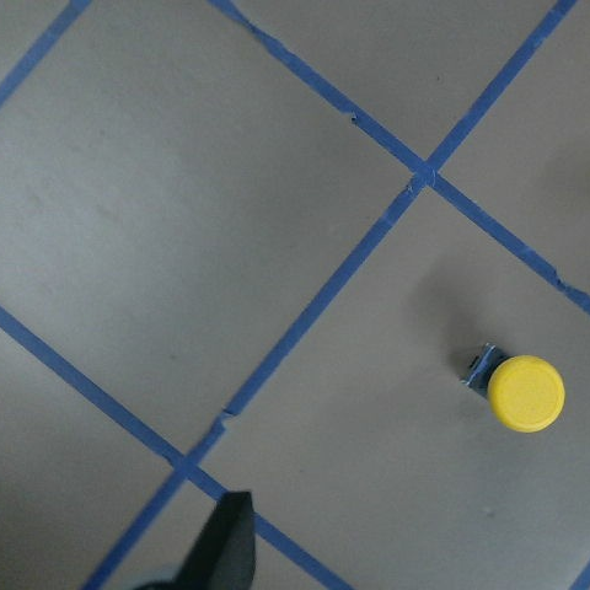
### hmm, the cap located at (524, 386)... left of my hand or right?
Horizontally, the cap located at (524, 386) is offset from the gripper to the right.

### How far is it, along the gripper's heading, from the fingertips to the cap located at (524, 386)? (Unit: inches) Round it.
For the fingertips to be even with the cap located at (524, 386), the arm must advance 5 in.

